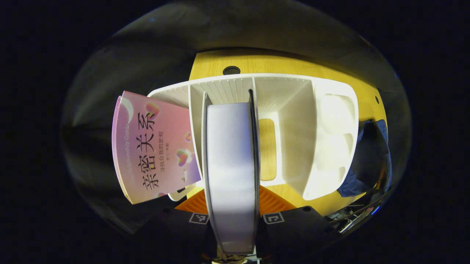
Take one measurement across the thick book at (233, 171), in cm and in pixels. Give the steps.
Real size ~ 4.2 cm
Endpoints: (202, 173), (259, 171)
Apparent size = sqrt((259 - 202)**2 + (173 - 171)**2) = 57 px
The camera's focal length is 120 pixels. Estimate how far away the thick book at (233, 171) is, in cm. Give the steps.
Distance = focal length * real size / apparent size = 120 * 4.2 / 57 = 8.8 cm
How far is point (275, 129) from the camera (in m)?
0.313
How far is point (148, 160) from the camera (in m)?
0.112
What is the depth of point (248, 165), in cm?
8.3
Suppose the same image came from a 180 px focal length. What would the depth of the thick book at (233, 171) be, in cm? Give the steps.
Distance = focal length * real size / apparent size = 180 * 4.2 / 57 = 13.3 cm
